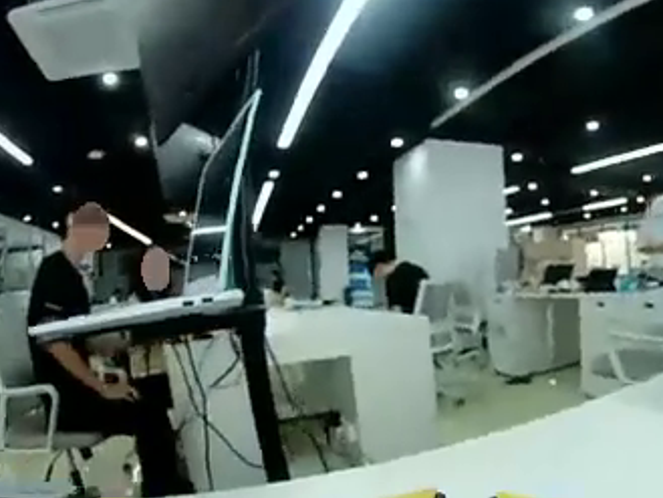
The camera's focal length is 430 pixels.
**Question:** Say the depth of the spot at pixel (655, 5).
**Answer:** 215.8 cm

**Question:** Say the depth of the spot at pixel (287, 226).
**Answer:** 569.8 cm

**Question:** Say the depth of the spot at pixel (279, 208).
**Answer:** 572.5 cm

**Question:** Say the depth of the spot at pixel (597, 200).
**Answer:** 465.8 cm

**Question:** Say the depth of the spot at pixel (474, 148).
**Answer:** 495.0 cm

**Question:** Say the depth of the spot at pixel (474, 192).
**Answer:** 484.9 cm

